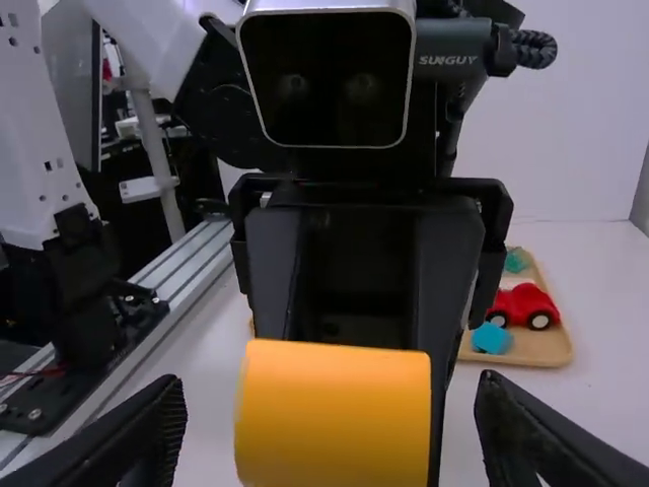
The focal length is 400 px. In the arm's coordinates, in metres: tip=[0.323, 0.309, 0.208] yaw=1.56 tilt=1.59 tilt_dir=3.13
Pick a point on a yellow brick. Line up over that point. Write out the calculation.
Yellow brick: pixel (335, 416)
Spot straight below the gripper: below the picture
Error right in the picture ≈ 0.003 m
Error up in the picture ≈ -0.027 m, after correcting for the viewing angle (in raw pixels, the point is above the landing spot)
Picture right, in the arm's axes = (cos(yaw), sin(yaw)) = (cos(1.56), sin(1.56)) = (0.011, 1.000)
Picture up, in the arm's axes = (-sin(yaw), cos(yaw)) = (-1.000, 0.011)
Move = error right × picture right + error up × picture up = 0.003 × (0.011, 1.000) + (-0.027) × (-1.000, 0.011) = (0.027, 0.003) m
Target = tip + move = (0.323, 0.309) + (0.027, 0.003) = (0.350, 0.312) m
Length of the move = √(0.027² + 0.003²) = 0.027 m
Already lined up (within 0.02 m)? 0.027 ≥ 0.02, so no
